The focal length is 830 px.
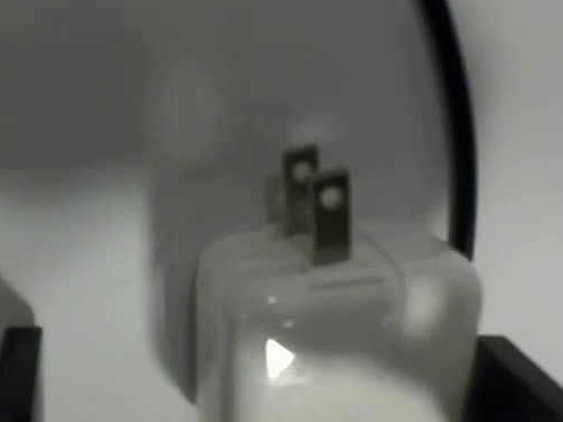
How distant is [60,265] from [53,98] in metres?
0.03

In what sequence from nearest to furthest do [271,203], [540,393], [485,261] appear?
[540,393] < [271,203] < [485,261]

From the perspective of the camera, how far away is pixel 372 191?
17.2cm

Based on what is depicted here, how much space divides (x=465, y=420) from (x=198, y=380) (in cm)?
5.2

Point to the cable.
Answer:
[446, 43]

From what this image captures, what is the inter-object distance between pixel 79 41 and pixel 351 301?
6.5 cm

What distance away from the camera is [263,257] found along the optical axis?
156 millimetres

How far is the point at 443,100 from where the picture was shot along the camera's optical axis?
17.0 centimetres

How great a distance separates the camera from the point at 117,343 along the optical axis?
0.544 ft

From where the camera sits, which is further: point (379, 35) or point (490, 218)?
point (490, 218)

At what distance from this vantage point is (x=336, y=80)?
0.16 m

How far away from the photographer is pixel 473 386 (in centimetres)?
16.4

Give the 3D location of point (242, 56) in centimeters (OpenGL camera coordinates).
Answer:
(-0.7, 2.8, -15.3)

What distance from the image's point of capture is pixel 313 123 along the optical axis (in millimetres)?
162

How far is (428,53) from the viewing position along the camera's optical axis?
0.542ft

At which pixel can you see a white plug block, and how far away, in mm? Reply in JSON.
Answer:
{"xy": [331, 405], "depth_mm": 155}

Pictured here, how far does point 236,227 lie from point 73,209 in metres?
0.03

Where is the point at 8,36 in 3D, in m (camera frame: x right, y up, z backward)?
(-0.046, 0.030, -0.136)

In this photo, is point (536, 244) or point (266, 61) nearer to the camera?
point (266, 61)
